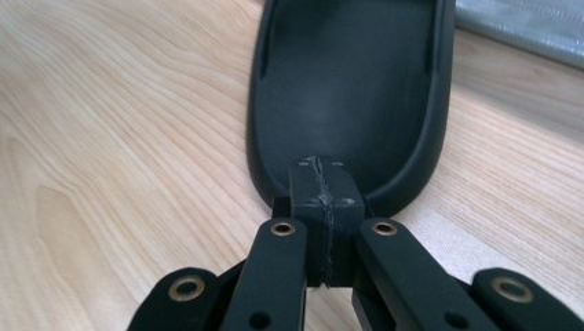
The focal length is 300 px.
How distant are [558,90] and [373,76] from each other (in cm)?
9.2

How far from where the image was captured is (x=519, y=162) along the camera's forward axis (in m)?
0.133

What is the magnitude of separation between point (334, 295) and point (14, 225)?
0.610 feet

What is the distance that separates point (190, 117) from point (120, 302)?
106 millimetres

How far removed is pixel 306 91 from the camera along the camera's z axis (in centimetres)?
15.9

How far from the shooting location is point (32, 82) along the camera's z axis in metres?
0.235

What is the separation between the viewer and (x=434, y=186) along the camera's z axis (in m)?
0.136

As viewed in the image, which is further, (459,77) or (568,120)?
(459,77)

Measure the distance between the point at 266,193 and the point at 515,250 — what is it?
0.102m

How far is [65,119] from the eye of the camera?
0.681ft

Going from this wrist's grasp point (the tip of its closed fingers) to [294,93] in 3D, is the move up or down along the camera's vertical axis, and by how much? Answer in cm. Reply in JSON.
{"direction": "up", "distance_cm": 4.5}

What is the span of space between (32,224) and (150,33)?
15.7cm

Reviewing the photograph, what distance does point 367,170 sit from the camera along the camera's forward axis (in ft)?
0.380

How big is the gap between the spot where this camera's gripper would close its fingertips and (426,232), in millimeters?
56

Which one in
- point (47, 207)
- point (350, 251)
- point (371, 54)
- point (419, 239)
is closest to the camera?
point (350, 251)

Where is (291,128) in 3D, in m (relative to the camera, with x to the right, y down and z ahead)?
(0.000, -0.018, 0.147)

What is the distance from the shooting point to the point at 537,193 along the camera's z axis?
0.126 m

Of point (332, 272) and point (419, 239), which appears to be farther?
point (419, 239)

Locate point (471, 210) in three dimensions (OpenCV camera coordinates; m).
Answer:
(0.078, 0.019, 0.128)

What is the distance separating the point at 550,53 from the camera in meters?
0.152

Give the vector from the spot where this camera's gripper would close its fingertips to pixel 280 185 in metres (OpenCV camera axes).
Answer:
(-0.013, 0.002, 0.007)

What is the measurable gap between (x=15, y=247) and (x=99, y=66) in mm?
136

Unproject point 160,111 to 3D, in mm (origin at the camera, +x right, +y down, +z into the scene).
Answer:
(-84, -35, 193)

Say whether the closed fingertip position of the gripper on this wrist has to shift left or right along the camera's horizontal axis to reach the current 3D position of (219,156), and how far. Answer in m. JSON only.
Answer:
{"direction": "left", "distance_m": 0.049}

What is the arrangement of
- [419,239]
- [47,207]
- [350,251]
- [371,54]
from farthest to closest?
[47,207]
[371,54]
[419,239]
[350,251]

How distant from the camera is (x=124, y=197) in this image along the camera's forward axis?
0.166 meters

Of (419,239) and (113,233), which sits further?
(113,233)
